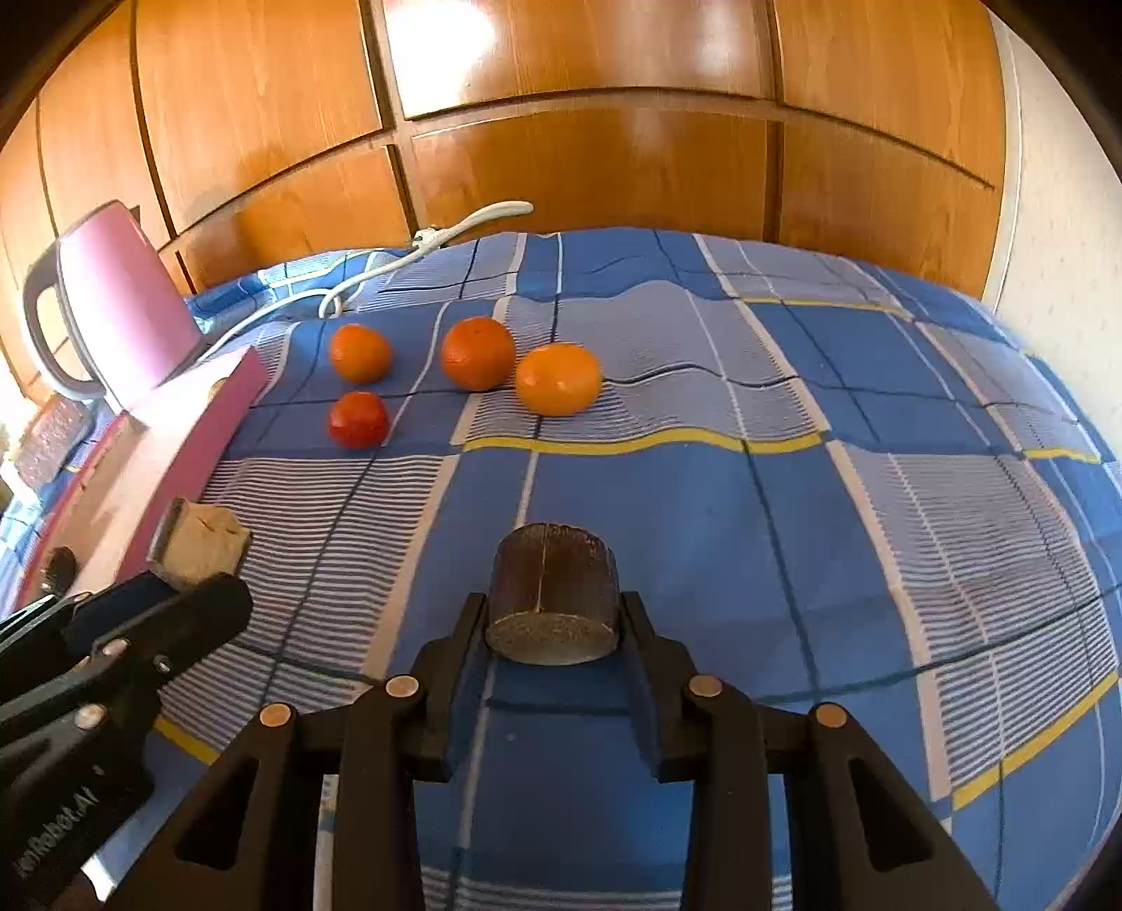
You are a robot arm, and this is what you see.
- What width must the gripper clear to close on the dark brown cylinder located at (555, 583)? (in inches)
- It measures about 1.3 inches.
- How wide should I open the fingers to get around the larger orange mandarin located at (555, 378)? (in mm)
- Approximately 39 millimeters.
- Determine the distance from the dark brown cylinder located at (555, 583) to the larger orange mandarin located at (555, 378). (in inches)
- It comes to 4.3 inches.
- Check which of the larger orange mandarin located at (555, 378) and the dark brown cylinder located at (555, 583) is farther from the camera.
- The larger orange mandarin, it's more distant.
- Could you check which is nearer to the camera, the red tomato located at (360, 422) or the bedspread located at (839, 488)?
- The bedspread is nearer.
